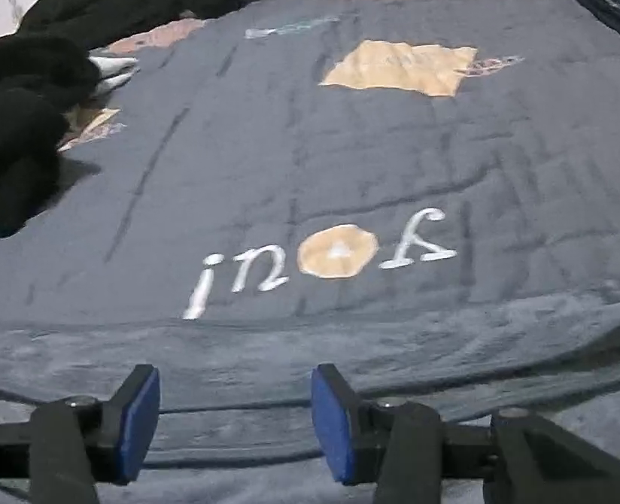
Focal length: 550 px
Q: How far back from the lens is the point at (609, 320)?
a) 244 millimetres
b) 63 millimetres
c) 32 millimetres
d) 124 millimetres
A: a) 244 millimetres
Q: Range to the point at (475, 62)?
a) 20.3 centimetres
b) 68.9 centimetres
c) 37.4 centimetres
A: b) 68.9 centimetres
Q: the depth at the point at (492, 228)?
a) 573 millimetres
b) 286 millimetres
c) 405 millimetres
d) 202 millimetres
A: c) 405 millimetres
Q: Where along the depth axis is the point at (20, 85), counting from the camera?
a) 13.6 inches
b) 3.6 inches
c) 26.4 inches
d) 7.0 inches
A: c) 26.4 inches
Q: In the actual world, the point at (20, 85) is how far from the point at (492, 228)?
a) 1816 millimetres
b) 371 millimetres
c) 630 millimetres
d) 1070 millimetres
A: c) 630 millimetres
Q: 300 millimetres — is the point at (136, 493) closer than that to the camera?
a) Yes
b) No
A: a) Yes
